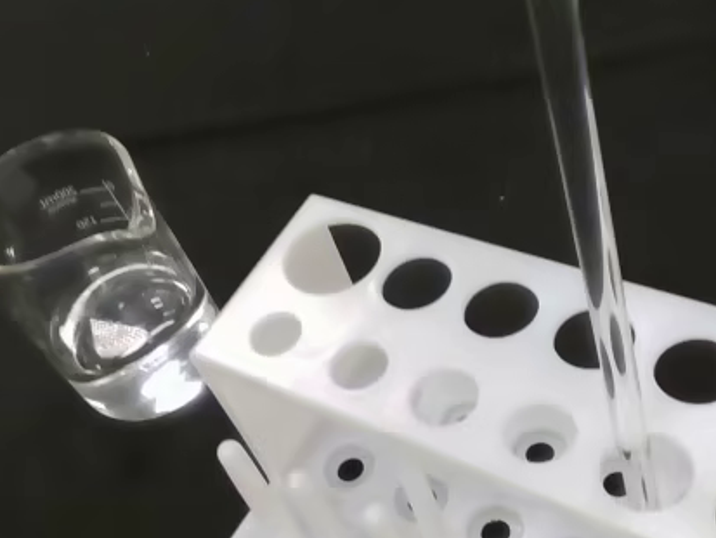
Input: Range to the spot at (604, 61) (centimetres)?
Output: ~48.6 centimetres
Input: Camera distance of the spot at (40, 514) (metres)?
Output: ~0.405 metres
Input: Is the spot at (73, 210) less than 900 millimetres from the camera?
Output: Yes
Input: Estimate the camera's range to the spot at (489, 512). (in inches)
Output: ~13.9 inches
